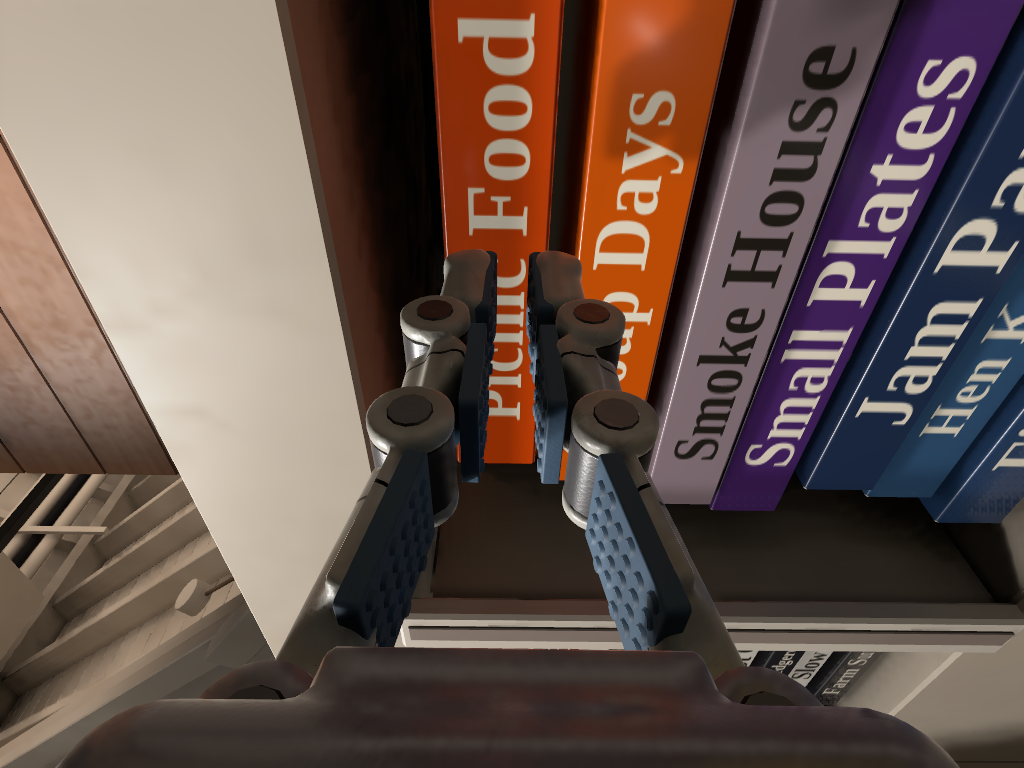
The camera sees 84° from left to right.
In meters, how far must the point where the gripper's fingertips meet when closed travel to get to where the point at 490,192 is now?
0.06

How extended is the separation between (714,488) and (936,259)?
5.07 inches

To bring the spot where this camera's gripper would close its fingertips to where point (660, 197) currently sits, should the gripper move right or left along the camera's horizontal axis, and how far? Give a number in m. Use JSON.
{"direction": "right", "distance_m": 0.048}

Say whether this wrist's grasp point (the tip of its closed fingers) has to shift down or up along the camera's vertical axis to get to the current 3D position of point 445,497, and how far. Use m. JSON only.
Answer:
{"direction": "down", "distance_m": 0.035}

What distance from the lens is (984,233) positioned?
18.8cm

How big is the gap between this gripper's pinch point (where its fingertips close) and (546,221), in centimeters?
6.3

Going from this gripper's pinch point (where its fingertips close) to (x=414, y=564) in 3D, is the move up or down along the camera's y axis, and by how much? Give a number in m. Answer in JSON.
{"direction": "down", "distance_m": 0.043}

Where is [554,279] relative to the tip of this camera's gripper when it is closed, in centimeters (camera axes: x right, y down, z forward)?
(1.0, -1.0, -0.6)

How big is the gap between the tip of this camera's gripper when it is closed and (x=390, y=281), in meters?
0.12

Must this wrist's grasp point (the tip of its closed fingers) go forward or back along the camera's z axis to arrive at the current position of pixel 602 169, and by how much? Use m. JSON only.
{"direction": "forward", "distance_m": 0.038}

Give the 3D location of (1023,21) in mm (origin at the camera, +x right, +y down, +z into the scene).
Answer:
(143, -101, 158)

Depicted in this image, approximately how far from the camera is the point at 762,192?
0.587 feet

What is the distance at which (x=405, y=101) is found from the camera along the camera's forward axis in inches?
10.87

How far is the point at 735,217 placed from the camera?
18.4cm

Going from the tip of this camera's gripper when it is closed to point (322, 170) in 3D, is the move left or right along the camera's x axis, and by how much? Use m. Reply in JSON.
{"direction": "left", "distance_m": 0.052}

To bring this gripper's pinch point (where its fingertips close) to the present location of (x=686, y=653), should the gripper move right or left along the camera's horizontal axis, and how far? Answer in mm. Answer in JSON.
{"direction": "right", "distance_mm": 17}

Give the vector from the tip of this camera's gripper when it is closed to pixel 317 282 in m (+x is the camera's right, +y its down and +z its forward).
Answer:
(-0.059, -0.016, 0.032)

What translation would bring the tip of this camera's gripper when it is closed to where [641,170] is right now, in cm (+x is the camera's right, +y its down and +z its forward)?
(4.1, -5.2, 3.8)

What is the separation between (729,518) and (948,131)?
22.4 cm

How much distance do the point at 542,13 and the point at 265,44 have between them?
7.1 centimetres
